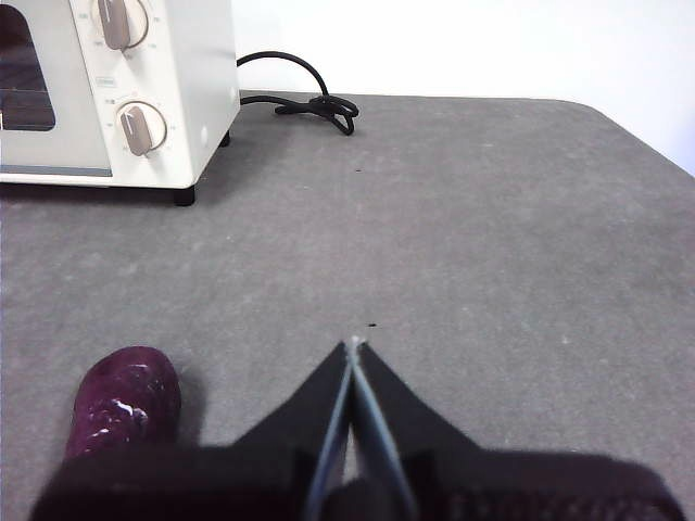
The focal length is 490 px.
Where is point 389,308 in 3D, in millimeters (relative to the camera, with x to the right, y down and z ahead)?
(23, 35, 339)

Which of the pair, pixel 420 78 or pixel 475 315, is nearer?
pixel 475 315

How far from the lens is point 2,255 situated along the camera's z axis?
36.2 cm

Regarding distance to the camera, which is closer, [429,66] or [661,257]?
[661,257]

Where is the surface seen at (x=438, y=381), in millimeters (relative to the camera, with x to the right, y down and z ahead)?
(48, 72, 286)

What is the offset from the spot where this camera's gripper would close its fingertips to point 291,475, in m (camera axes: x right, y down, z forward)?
(-0.007, -0.001, -0.078)

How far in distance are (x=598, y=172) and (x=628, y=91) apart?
0.316 metres

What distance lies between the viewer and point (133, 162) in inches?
15.37

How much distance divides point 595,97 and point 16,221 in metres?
0.797

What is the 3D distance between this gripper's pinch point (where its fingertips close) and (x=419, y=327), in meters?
0.196

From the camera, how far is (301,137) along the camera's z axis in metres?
0.605

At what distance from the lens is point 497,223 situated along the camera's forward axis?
448 mm

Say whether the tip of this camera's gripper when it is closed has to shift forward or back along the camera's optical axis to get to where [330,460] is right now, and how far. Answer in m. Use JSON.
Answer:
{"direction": "back", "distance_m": 0.044}

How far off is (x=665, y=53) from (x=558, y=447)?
0.733 metres

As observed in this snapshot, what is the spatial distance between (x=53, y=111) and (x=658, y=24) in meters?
0.792

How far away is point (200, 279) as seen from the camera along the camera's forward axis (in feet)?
1.157

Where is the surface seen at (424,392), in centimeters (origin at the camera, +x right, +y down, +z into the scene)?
(3.9, 7.6, 27.9)

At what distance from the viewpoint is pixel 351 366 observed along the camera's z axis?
11.1 centimetres

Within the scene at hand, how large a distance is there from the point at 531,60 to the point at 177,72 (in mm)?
585

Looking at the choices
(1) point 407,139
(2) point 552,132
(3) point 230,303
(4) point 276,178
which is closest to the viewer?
(3) point 230,303

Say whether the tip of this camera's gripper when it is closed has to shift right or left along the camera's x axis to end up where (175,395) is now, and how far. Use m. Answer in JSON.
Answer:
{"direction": "left", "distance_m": 0.085}

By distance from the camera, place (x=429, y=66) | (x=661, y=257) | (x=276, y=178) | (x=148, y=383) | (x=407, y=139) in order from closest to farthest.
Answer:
(x=148, y=383) → (x=661, y=257) → (x=276, y=178) → (x=407, y=139) → (x=429, y=66)

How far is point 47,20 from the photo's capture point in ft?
1.095

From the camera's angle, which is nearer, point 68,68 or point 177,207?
point 68,68

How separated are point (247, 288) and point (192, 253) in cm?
6.4

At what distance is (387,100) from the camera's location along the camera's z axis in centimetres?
75.3

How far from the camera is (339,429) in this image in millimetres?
99
